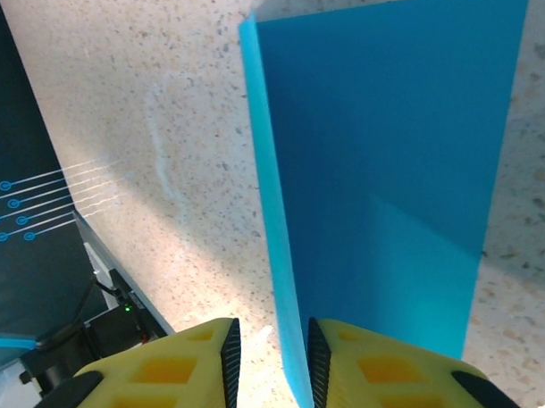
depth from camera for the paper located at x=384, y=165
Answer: About 10.7 cm.
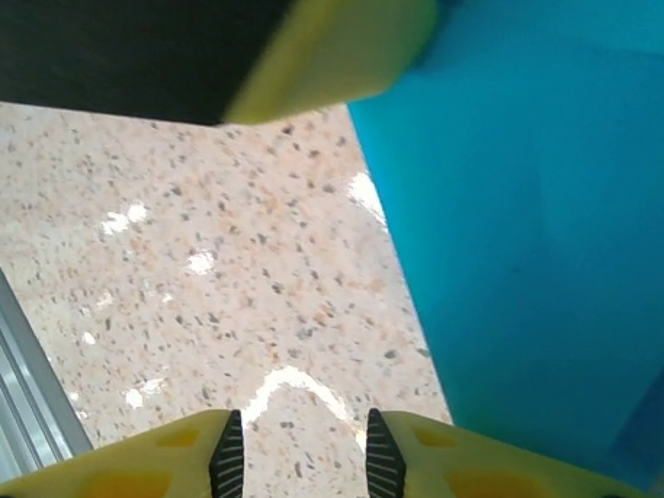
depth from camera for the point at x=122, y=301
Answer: About 19.4 cm.
